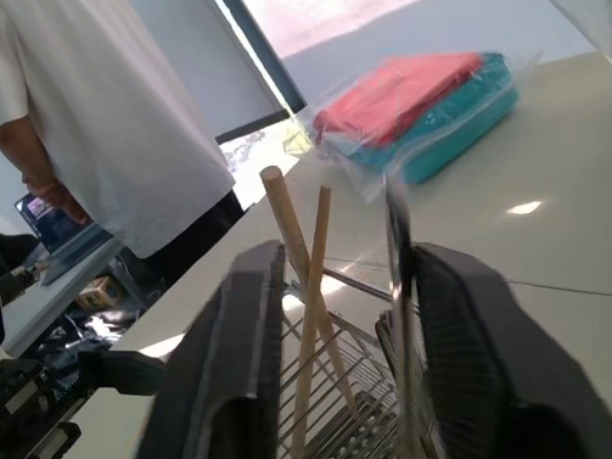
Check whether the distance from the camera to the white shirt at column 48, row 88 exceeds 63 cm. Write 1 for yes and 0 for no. 1
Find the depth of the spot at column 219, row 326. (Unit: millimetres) Depth: 70 mm.
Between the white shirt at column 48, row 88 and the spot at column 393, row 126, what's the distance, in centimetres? Looks like 69.3 cm.
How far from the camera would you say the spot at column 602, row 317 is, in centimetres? 32.8 cm or so.
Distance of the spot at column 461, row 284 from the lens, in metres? The depth is 0.078 m.
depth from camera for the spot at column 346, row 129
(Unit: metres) Around 0.660 m.
